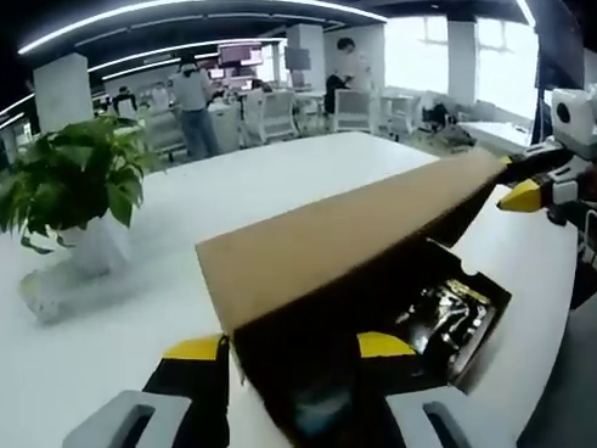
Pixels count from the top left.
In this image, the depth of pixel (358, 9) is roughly 13 feet.
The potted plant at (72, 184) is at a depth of 1 foot.
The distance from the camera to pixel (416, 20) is 13 feet.
